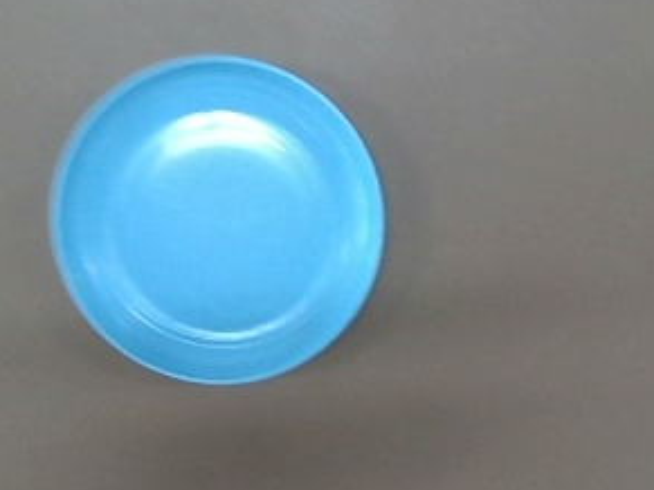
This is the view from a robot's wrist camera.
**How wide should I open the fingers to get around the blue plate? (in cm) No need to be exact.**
roughly 20 centimeters

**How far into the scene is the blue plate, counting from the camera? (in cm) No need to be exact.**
54 centimeters.

